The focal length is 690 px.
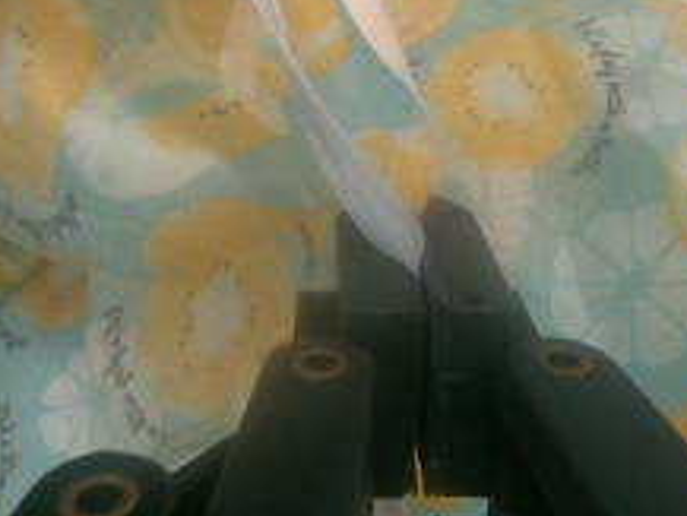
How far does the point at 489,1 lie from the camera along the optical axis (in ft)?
0.729

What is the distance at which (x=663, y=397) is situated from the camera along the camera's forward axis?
0.152 meters

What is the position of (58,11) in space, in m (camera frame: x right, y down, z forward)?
(-0.061, -0.053, 0.144)

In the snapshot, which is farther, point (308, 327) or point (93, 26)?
point (93, 26)

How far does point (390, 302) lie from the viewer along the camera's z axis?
8.4 centimetres

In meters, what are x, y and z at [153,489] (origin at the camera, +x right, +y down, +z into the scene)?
(-0.016, 0.019, 0.058)

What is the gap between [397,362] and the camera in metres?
0.083

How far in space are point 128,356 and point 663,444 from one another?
0.156 m

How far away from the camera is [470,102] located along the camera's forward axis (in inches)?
8.22

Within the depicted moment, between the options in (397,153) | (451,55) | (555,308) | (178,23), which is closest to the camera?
(397,153)

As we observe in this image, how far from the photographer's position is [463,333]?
0.079 m

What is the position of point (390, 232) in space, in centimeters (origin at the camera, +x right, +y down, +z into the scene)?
(0.7, -0.4, 9.6)

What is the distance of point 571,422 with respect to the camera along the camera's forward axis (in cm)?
6.3

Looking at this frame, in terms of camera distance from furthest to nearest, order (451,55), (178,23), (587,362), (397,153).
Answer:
(451,55) → (178,23) → (397,153) → (587,362)

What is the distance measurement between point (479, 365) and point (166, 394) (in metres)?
0.123

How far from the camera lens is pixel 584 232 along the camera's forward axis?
0.178m

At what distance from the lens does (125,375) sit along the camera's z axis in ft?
0.619

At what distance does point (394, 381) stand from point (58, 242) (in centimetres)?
11.0

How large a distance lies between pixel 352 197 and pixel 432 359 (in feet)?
0.096

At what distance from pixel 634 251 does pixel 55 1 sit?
0.474 ft

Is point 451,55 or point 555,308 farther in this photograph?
point 451,55

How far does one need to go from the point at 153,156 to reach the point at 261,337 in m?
0.054

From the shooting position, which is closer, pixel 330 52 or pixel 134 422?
pixel 330 52
